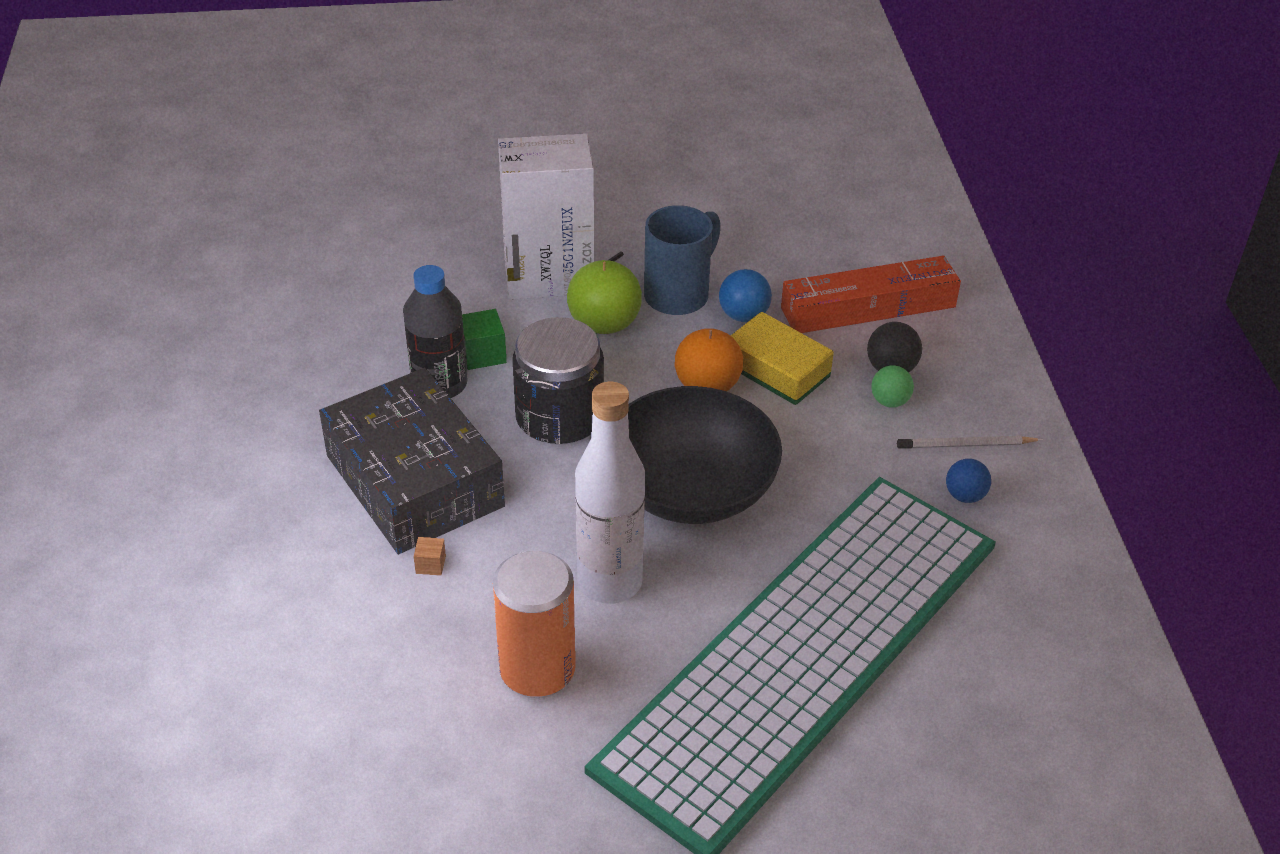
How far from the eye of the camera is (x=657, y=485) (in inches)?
60.19

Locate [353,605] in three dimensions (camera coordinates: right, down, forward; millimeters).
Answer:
(-258, 161, 1421)

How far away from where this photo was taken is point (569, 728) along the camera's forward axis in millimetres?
1330

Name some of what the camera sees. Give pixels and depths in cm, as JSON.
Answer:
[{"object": "keyboard", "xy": [788, 668], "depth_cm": 135.7}, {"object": "box", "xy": [870, 294], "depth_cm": 168.9}]

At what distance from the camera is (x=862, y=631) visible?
1.387 meters

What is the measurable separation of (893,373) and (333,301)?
24.08 inches

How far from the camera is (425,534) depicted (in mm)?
1469

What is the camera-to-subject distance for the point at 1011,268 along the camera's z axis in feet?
9.466

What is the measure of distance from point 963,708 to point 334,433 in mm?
629

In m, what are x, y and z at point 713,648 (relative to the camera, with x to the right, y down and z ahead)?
(0.064, 0.193, 1.375)

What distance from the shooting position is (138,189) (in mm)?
1869

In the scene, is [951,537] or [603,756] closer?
[603,756]

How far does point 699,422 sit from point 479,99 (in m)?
0.668

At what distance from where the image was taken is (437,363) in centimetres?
158.1

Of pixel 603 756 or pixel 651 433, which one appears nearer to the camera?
pixel 603 756

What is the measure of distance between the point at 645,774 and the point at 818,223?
79.2 cm

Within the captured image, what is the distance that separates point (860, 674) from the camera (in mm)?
1357

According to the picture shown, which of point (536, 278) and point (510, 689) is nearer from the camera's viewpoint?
point (510, 689)
